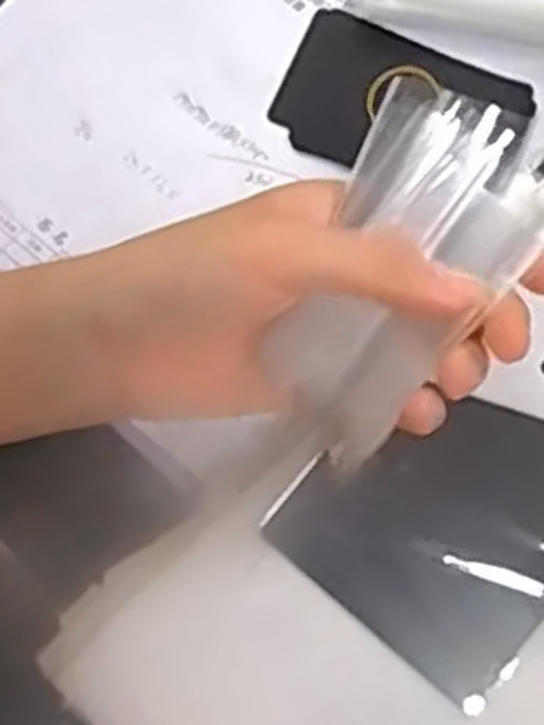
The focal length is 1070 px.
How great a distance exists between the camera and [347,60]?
419 mm

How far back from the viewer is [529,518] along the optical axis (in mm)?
345

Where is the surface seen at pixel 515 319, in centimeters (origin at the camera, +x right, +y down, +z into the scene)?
(6.7, -1.2, 29.3)

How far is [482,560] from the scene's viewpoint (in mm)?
344

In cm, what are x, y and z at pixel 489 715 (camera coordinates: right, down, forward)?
(6.6, 10.7, 33.2)

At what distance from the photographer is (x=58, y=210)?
420 mm

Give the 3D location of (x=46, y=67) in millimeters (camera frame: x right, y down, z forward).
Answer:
(-91, -120, 426)

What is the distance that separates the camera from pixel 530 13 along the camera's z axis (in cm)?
41.6

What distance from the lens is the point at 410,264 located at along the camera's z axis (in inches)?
11.95

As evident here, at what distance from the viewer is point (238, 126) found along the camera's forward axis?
1.370 feet

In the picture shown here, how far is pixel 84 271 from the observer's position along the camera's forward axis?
329 mm

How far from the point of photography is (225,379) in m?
0.337

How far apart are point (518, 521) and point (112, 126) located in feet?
0.713

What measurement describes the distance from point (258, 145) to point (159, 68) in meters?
0.051
